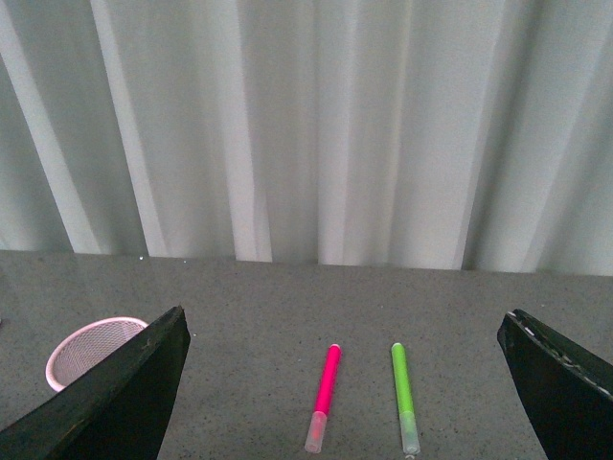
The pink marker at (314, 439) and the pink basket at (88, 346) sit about 23.4 centimetres from each other.
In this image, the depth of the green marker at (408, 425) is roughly 37.5 centimetres.
